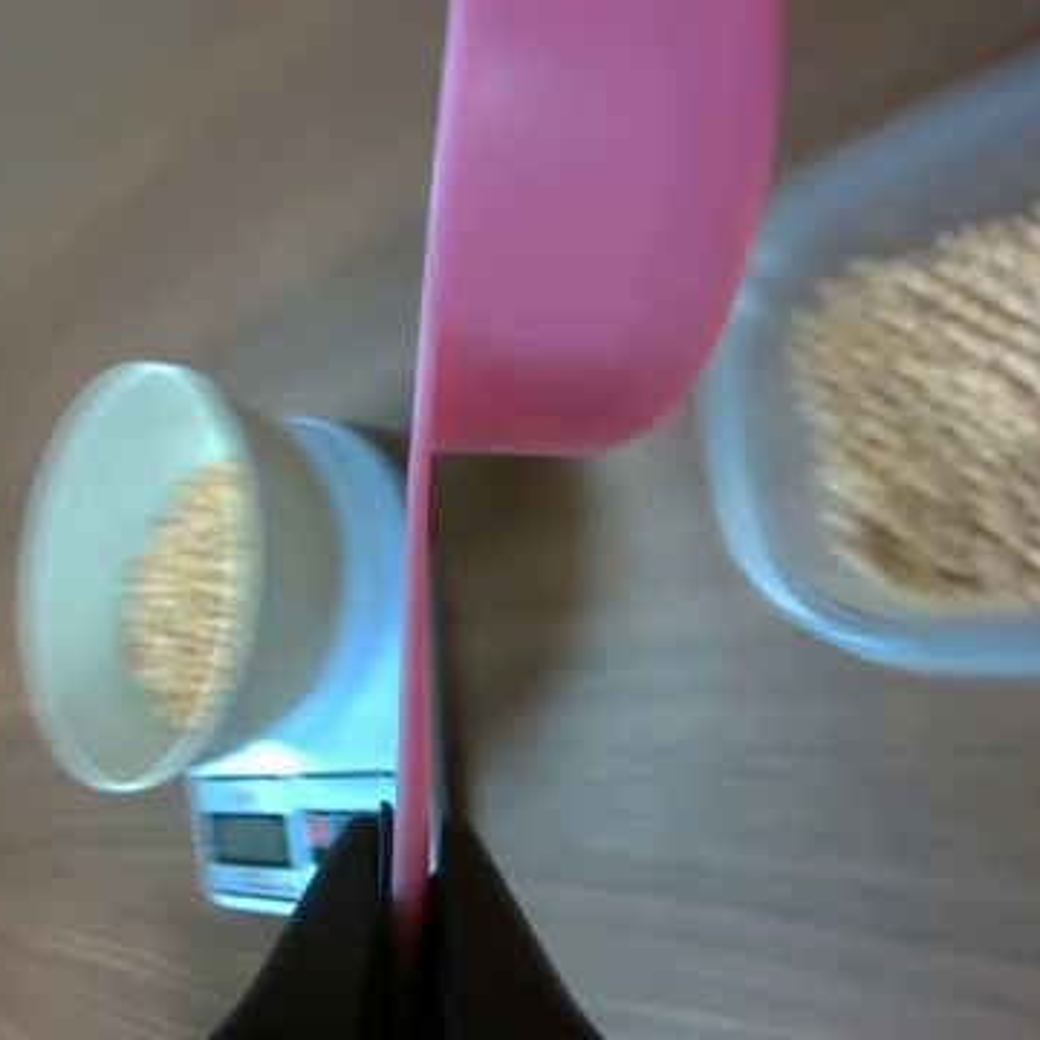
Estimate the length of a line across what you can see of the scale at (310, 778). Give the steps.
Actual size ≈ 21.7 cm
Edges: (255, 912), (384, 456)
Apparent size = √((384 − 255)² + (912 − 456)²) = 474 px
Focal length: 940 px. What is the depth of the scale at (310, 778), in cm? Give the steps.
Distance = focal length × actual size / apparent size = 940 × 21.7 / 474 = 43.0 cm
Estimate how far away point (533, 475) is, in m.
0.362
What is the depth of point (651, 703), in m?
0.315
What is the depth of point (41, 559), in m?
0.426
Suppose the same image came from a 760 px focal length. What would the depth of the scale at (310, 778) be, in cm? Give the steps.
Distance = focal length × actual size / apparent size = 760 × 21.7 / 474 = 34.8 cm
